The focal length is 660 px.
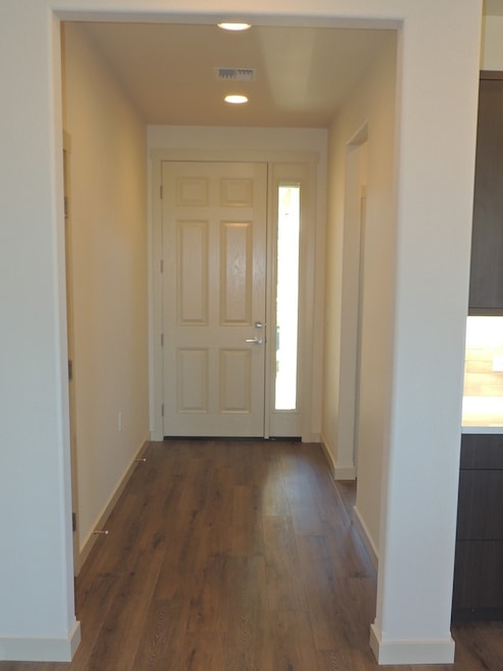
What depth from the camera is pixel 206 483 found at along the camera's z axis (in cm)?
460

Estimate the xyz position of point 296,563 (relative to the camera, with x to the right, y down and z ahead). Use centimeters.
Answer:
(23, 119, 337)

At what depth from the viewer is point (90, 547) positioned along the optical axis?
11.4 feet

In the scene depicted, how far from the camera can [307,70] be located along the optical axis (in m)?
3.83

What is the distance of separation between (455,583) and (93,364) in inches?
84.2

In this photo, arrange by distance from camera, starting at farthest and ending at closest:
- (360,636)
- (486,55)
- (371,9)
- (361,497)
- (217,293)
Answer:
(217,293) > (361,497) > (486,55) > (360,636) > (371,9)

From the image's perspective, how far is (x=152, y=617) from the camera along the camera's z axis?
2827 mm

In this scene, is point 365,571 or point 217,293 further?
point 217,293

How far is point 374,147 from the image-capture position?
355 cm

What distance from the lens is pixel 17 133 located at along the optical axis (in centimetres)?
232

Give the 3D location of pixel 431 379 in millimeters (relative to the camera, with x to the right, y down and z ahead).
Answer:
(659, 163, 2398)

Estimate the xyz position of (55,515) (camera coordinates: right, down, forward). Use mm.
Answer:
(-734, 676, 2449)

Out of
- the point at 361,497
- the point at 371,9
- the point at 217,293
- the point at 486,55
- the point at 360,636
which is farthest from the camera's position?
the point at 217,293

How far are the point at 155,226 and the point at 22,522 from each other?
3.47 m

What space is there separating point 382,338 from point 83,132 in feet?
6.04

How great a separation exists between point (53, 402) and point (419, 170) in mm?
1552

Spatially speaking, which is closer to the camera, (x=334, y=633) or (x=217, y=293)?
(x=334, y=633)

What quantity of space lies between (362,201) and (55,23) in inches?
104

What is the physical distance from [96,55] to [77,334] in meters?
1.52

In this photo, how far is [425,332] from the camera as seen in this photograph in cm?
238

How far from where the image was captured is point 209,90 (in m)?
4.32

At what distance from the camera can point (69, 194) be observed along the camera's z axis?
313 cm

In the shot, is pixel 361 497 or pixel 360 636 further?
pixel 361 497
